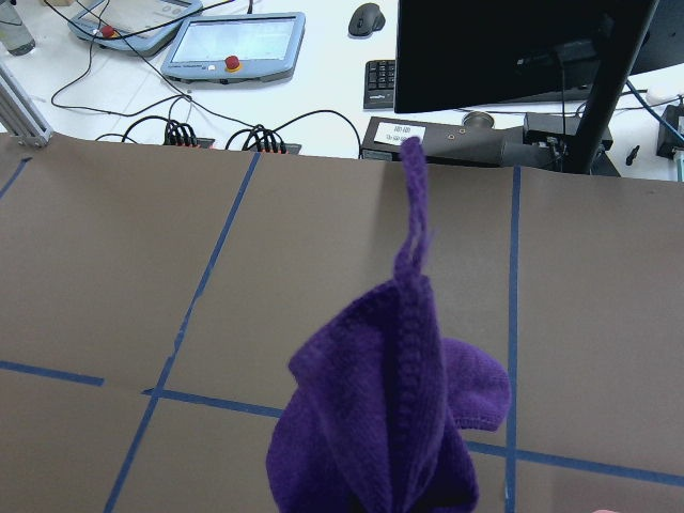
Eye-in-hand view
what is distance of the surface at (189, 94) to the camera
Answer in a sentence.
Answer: The distance between the lens and the surface at (189, 94) is 107 cm.
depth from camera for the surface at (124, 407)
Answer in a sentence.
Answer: The camera sees the surface at (124, 407) at a depth of 58 cm.
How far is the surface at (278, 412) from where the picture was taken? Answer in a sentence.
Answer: Seen from the camera, the surface at (278, 412) lies at a depth of 56 cm.
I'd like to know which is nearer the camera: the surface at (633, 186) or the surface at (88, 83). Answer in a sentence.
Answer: Of the surface at (633, 186) and the surface at (88, 83), the lower depth value goes to the surface at (633, 186).
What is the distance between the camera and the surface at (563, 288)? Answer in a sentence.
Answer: In this image, the depth of the surface at (563, 288) is roughly 61 cm.
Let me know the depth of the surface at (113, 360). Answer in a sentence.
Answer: The camera is separated from the surface at (113, 360) by 61 cm.
